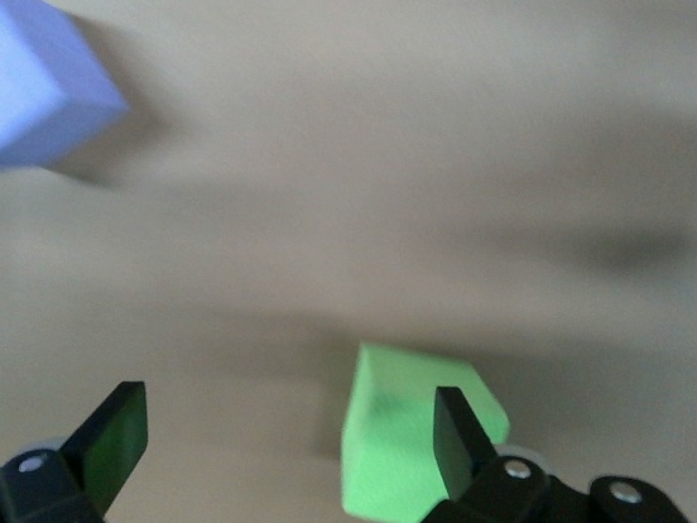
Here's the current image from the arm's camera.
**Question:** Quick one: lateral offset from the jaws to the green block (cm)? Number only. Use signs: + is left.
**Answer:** -4.1

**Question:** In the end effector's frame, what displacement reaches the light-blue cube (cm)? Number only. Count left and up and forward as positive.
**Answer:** +11.2, +11.3, +3.7

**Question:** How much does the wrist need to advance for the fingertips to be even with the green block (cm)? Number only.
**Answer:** 4.3

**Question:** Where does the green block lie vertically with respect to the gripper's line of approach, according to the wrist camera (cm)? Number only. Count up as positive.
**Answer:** -5.5

